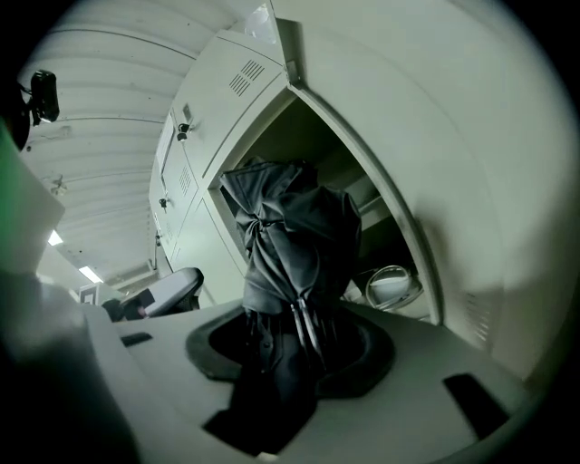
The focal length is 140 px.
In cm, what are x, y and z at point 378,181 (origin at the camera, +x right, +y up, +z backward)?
(9.3, 5.1, -12.6)

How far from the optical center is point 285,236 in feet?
0.30

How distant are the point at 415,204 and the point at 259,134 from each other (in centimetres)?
24.4

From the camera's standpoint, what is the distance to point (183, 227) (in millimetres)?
364

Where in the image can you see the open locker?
(331, 146)

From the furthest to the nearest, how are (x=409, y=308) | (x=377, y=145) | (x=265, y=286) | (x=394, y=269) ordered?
(x=394, y=269) → (x=409, y=308) → (x=377, y=145) → (x=265, y=286)

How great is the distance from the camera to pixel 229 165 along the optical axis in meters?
0.23

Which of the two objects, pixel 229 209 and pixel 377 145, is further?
pixel 229 209

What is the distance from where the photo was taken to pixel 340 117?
12.7 centimetres

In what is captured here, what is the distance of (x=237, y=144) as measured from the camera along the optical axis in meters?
0.20

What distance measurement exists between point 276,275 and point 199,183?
302 millimetres

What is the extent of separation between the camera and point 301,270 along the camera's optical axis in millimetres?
83

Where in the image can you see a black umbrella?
(290, 231)

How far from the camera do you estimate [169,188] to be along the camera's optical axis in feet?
1.24

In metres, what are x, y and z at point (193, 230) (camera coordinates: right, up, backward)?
(-0.266, -0.002, -0.329)

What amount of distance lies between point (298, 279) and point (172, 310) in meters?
0.16

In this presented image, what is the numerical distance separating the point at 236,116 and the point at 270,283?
0.871 feet

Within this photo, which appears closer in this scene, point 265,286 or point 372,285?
point 265,286

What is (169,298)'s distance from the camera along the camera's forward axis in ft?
0.37
